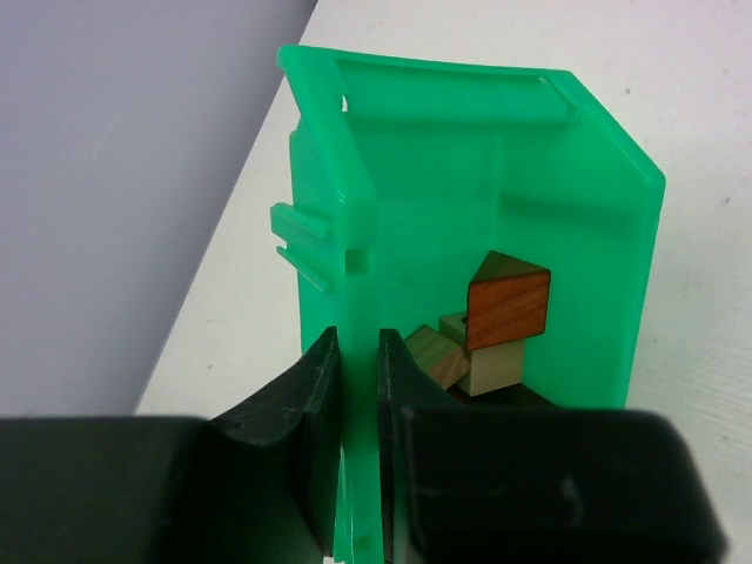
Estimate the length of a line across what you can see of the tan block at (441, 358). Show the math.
Real size ~ 3.1 cm
Edges: (414, 331), (461, 377)
Size in pixels = sqrt((461 - 414)**2 + (377 - 331)**2) = 66 px
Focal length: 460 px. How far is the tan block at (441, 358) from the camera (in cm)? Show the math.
Distance = focal length * real size / size in pixels = 460 * 3.1 / 66 = 21.6 cm
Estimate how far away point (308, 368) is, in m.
0.11
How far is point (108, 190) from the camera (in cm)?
43.2
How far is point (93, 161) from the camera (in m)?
0.42
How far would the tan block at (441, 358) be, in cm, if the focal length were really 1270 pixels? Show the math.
Distance = focal length * real size / size in pixels = 1270 * 3.1 / 66 = 59.7 cm
